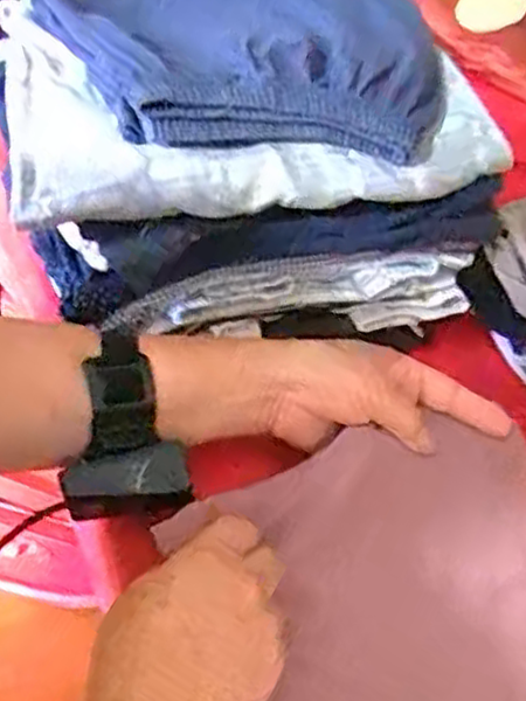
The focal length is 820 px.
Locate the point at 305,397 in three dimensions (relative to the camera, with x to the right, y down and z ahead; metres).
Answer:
(0.024, 0.027, 0.466)

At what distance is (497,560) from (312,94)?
0.286 metres

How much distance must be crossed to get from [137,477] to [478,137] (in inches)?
11.86

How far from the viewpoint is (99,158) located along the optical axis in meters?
0.458

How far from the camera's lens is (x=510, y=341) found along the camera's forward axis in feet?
1.951

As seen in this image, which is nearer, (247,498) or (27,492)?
(247,498)

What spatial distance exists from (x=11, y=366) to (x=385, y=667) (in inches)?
9.97

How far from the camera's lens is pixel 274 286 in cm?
53.0

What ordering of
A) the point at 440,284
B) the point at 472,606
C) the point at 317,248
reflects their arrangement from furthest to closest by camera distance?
1. the point at 440,284
2. the point at 317,248
3. the point at 472,606

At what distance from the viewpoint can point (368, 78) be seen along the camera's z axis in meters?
0.500

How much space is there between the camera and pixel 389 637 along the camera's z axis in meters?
0.428

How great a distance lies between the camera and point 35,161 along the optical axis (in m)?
0.464

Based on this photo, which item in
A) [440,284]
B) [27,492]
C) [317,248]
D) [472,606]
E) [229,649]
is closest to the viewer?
[229,649]

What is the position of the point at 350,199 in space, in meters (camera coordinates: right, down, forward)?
(0.052, -0.090, 0.497)

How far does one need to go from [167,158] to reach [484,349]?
0.282m

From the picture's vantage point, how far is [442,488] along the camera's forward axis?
1.568 feet

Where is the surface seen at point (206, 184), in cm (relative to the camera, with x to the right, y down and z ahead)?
(-3.1, -9.2, 46.2)

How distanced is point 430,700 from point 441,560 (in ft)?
0.254

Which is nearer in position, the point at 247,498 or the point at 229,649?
the point at 229,649

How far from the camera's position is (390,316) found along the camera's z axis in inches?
23.62

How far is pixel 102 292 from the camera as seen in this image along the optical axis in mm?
498

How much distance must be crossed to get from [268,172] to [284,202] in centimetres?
1.9
